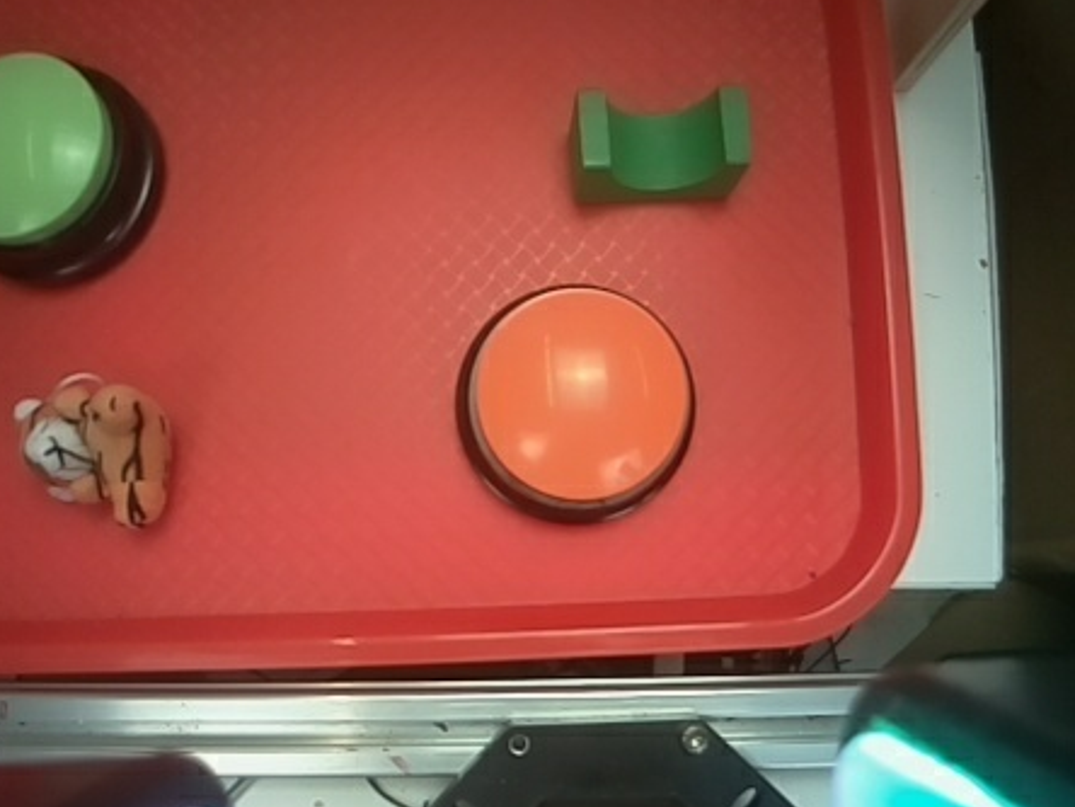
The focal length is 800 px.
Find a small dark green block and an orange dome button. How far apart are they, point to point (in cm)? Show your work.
Small dark green block: at (664, 139), depth ≈ 30.9 cm
Orange dome button: at (582, 396), depth ≈ 29.9 cm
Gap in the image plane ≈ 10.8 cm
Depth gap = 30.9 − 29.9 = 1.0 cm
Distance = √(gap in the image plane² + depth gap²) = √(10.8² + 1.0²) = 10.8 cm
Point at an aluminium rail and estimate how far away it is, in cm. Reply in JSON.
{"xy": [296, 708], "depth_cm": 31.6}
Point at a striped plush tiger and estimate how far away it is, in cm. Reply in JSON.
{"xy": [100, 447], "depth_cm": 29.8}
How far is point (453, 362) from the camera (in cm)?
31.9
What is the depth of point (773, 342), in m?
0.320
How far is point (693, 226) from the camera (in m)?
0.320
